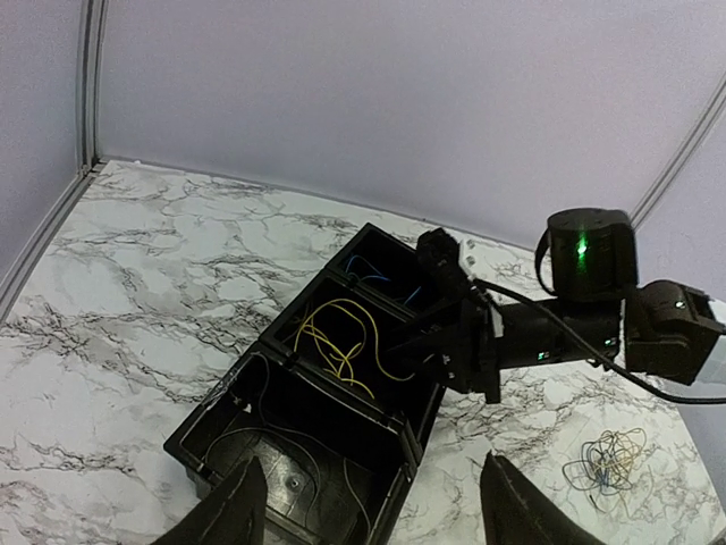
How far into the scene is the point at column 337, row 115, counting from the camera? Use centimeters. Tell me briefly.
The depth is 58.3 centimeters.
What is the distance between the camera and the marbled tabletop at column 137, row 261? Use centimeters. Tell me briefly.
Roughly 40.6 centimeters.
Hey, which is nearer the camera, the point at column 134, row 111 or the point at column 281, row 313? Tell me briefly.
That would be the point at column 281, row 313.
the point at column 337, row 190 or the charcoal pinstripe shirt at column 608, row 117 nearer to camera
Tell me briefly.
I can't find the charcoal pinstripe shirt in this picture.
